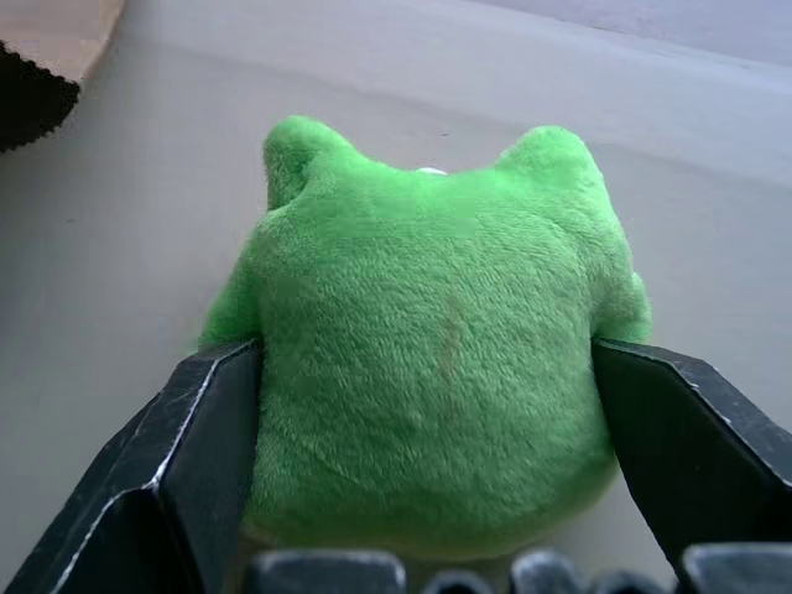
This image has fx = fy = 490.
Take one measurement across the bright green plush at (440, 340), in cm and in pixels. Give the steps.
Physical size ≈ 7.4 cm
Edge pixels: (205, 331), (589, 346)
Apparent size = sqrt((589 - 205)^2 + (346 - 331)^2) = 384 px
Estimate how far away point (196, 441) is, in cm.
6.4
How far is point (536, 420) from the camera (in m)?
0.081
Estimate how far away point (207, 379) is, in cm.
7.2
